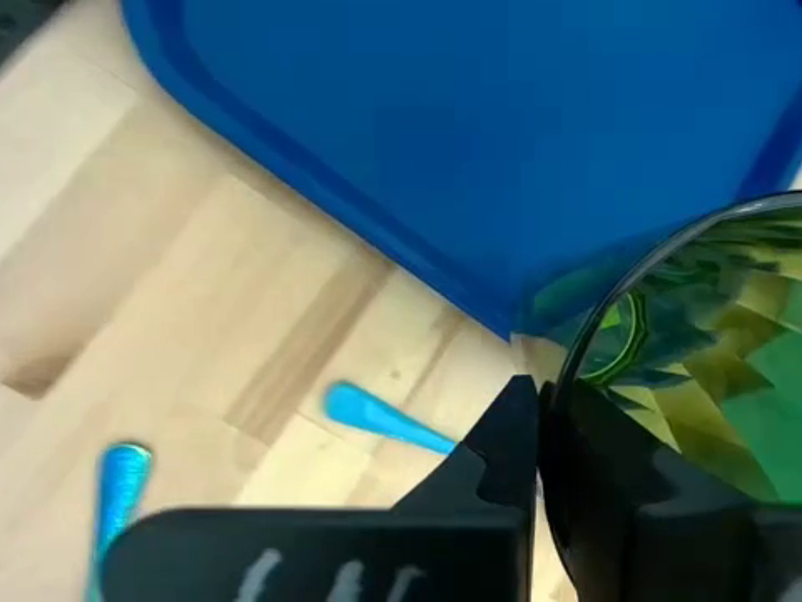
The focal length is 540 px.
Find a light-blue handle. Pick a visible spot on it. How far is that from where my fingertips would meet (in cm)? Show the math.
Where the fingertips would meet: at (536, 395), depth ≈ 10.9 cm
Light-blue handle: at (356, 408), depth ≈ 27.4 cm
Ahead = object depth - fingertip depth = 27.4 - 10.9 = 16.5 cm
Right of the fingertips ≈ -7.5 cm
Down from the fingertips ≈ 3.5 cm
Total distance = √(ahead² + right² + down²) = √(16.5² + (-7.5)² + 3.5²) = 18.5 cm
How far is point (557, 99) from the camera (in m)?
0.313
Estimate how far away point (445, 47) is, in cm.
29.0
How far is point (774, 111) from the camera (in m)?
0.364
